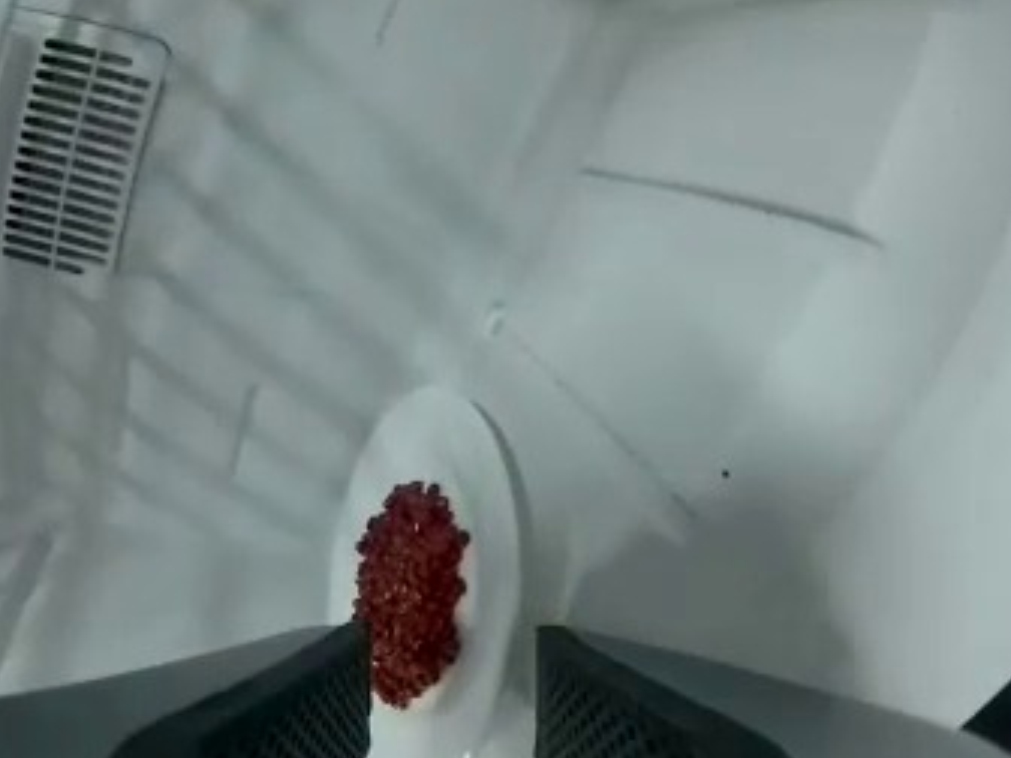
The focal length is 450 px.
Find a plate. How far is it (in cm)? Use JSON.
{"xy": [473, 518], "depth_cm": 13.9}
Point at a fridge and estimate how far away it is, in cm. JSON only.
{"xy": [837, 257], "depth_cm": 6.8}
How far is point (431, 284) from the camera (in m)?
0.195
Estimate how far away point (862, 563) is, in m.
0.058
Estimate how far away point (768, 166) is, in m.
0.082
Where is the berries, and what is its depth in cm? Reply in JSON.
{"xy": [416, 582], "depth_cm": 15.2}
